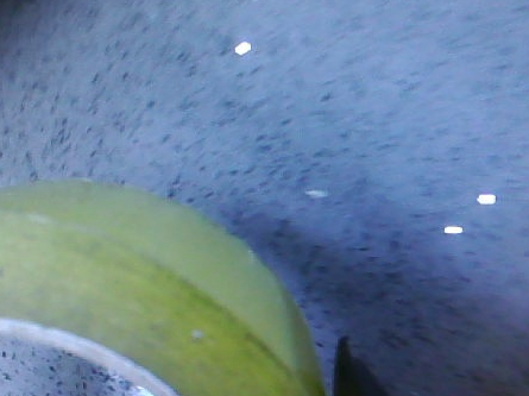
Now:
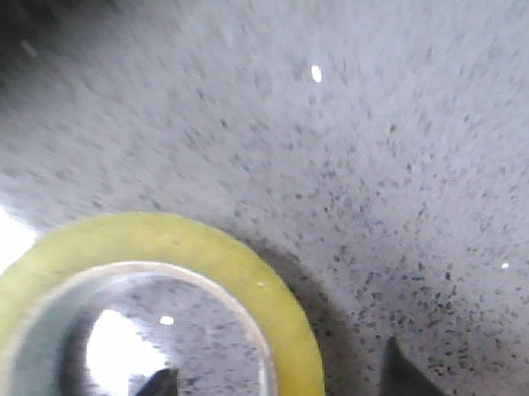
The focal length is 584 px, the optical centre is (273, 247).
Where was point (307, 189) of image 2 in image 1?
[240, 170]
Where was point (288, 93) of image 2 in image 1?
[214, 73]
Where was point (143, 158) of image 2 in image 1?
[70, 149]
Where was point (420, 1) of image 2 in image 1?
out of view
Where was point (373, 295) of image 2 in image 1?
[313, 273]
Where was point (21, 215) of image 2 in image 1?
out of view
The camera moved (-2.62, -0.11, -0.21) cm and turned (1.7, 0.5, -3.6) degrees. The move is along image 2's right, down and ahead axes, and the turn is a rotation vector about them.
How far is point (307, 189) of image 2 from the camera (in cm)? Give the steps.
In image 1: (240, 170)
Lens distortion: small
With the camera's turn undone = (240, 170) rotated by (-1.7, -0.5, 3.6) degrees = (239, 185)
Disparity in x = 239 - 307 = -68 px
Pixels from centre = 239 - 273 = -34 px
Depth = (focal length * move right - pixels from centre * move ahead) / disparity = (584 * (-2.62) - (-34) * (-0.21)) / (-68) = (-1530.08 - 7.14) / (-68) = -1537.22 / (-68) = 22.6 cm
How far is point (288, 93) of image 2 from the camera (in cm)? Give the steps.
In image 1: (214, 73)
Lens distortion: small
With the camera's turn undone = (214, 73) rotated by (-1.7, -0.5, 3.6) degrees = (220, 88)
Disparity in x = 220 - 288 = -68 px
Pixels from centre = 220 - 273 = -53 px
Depth = (focal length * move right - pixels from centre * move ahead) / disparity = (584 * (-2.62) - (-53) * (-0.21)) / (-68) = (-1530.08 - 11.13) / (-68) = -1541.21 / (-68) = 22.7 cm
